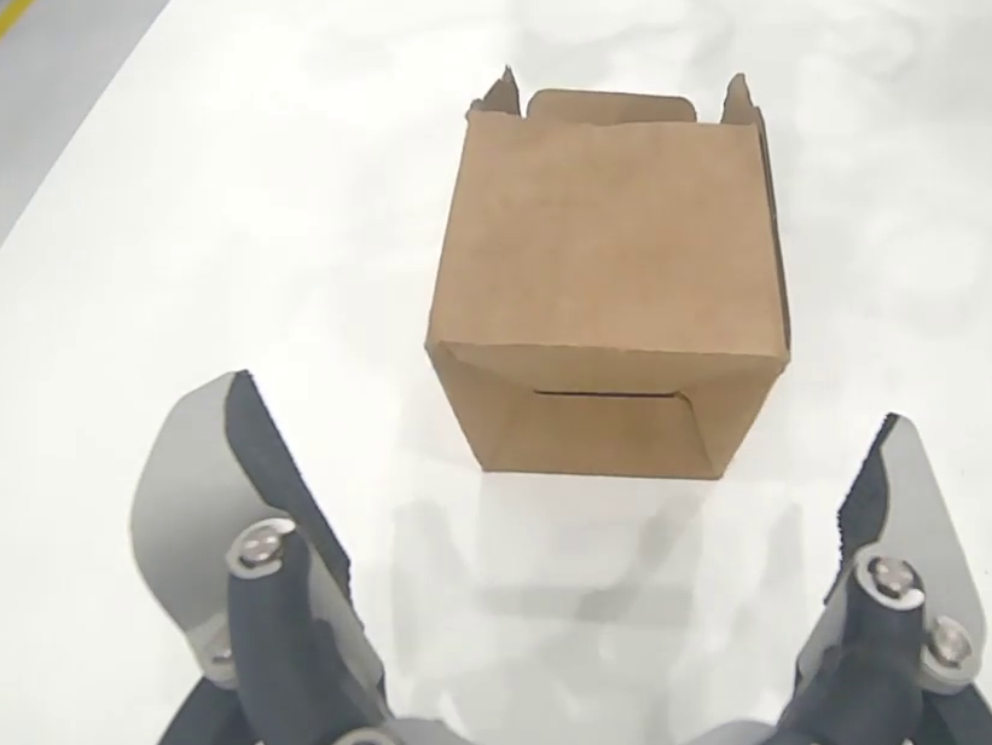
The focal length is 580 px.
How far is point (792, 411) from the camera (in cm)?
20.5
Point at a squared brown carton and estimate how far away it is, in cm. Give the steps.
Pixel: (609, 316)
Endpoints: (439, 270), (782, 279)
Size in pixels = √((782 − 439)² + (279 − 270)²) = 343 px
Physical size ≈ 7.7 cm
Distance = focal length × physical size ÷ size in pixels = 580 × 7.7 ÷ 343 = 13.0 cm
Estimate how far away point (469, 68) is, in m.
0.301
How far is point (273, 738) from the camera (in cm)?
6.1
